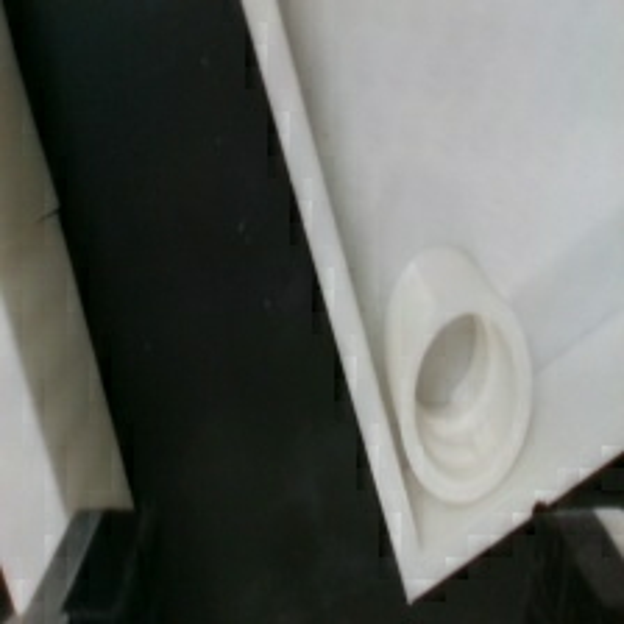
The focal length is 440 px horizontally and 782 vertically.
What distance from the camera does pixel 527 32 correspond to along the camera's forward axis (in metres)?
0.12

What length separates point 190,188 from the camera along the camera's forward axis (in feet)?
0.41

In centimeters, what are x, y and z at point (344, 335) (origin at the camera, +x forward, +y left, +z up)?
(10.3, -0.6, -0.4)

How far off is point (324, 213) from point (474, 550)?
61mm

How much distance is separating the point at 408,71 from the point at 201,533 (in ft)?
0.34

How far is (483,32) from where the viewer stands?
4.62 inches

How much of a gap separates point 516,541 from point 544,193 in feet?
0.22

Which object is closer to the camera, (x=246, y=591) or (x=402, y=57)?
(x=402, y=57)

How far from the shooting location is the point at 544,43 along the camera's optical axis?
11.8cm

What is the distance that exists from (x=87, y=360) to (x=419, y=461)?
9.6 centimetres

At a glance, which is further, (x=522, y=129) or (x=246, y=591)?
(x=246, y=591)

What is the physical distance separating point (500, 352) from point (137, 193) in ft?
0.33

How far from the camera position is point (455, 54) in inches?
4.66

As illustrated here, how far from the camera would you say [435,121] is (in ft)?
0.40

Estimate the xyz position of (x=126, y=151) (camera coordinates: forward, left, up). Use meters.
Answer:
(0.123, 0.053, 0.024)

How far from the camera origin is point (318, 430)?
0.456 ft

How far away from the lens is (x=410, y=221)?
126 millimetres

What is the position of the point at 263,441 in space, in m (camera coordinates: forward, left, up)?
(0.139, 0.017, -0.024)

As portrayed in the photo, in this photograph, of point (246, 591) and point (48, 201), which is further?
point (246, 591)

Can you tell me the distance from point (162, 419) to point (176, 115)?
5.3 cm

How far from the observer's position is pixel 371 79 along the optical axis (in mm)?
119
